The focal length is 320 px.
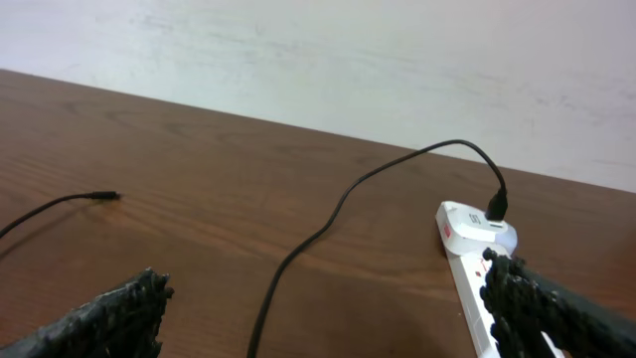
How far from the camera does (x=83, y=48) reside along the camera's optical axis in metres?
0.615

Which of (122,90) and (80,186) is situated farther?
(122,90)

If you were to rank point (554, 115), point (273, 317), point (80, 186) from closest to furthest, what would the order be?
point (273, 317) < point (80, 186) < point (554, 115)

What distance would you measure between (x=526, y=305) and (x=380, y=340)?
0.721 ft

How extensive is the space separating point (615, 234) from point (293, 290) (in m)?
0.473

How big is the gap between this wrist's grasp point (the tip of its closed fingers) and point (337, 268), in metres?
0.241

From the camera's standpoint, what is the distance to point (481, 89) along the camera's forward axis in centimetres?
54.4

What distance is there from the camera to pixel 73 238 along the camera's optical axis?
31.5 cm

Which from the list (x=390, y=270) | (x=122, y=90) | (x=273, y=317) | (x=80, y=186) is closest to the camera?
(x=273, y=317)

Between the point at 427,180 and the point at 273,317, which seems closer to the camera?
the point at 273,317

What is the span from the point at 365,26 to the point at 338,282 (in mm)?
412

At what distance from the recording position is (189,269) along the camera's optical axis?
30.2cm

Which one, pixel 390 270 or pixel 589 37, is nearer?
pixel 390 270

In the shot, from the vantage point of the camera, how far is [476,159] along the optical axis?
1.982ft

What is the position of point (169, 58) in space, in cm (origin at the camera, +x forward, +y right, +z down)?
(59.9, -27.2, -22.3)

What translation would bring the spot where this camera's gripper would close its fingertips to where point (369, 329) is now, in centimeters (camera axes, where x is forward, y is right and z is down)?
(17.8, 4.6, 9.4)

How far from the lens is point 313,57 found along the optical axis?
0.560 metres

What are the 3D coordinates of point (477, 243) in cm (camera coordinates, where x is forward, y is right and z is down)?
(32.2, 16.3, 6.6)

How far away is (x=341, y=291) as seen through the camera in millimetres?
303

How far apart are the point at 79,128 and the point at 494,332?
607 mm

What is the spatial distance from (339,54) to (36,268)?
0.490 m

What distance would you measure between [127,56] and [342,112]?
42.2 centimetres

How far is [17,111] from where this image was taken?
52.9 centimetres

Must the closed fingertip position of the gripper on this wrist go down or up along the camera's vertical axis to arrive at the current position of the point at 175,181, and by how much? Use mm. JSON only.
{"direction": "up", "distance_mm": 30}

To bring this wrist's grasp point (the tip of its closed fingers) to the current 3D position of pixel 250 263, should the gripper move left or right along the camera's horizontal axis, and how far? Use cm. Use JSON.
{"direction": "left", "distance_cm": 6.3}

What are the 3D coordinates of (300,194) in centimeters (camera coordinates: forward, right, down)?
(43.3, -1.9, 2.3)

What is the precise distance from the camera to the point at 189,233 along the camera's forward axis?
13.50 inches
